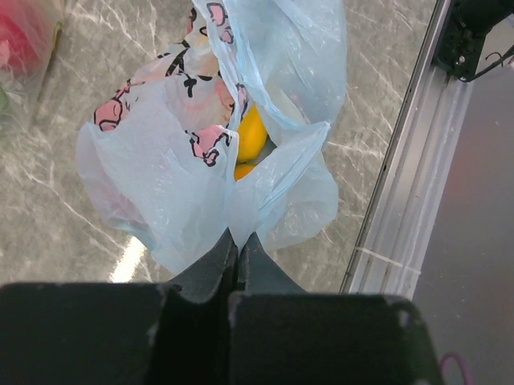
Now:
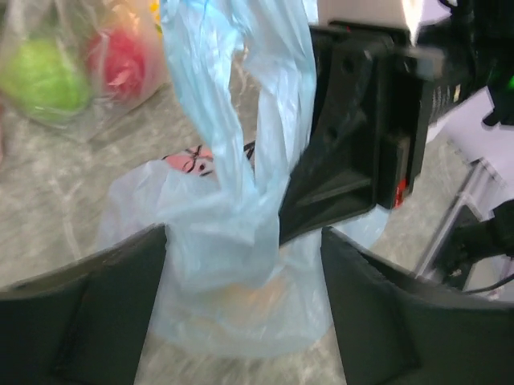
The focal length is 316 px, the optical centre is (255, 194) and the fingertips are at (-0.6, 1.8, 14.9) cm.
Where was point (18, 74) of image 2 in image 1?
out of view
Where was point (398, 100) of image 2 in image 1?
out of view
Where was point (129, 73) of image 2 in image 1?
[7, 43]
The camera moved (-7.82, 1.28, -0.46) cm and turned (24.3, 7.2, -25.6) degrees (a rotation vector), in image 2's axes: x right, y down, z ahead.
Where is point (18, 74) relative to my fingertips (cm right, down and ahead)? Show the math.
Match in image 1: out of view, so can't triangulate
Depth ≈ 27.1 cm
Right of the camera ≈ -20.7 cm
Down from the camera ≈ -10.5 cm
Offset = (right, down, depth) − fingertips = (-20.7, -10.5, 27.1) − (-0.6, 1.8, 14.9) = (-20.1, -12.3, 12.2) cm
Would the fingertips close on that exact spot? no
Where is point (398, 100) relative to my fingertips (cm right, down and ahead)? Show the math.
Match in image 1: out of view, so can't triangulate
Depth ≈ 15.8 cm
Right of the camera = (x − centre x) × depth ÷ focal length = (398 − 255) × 15.8 ÷ 316 = 7.2 cm
Down from the camera = (y − centre y) × depth ÷ focal length = (100 − 194) × 15.8 ÷ 316 = -4.7 cm
Offset = (right, down, depth) − fingertips = (7.2, -4.7, 15.8) − (-0.6, 1.8, 14.9) = (7.8, -6.5, 0.9) cm
Would the fingertips close on that exact spot? no
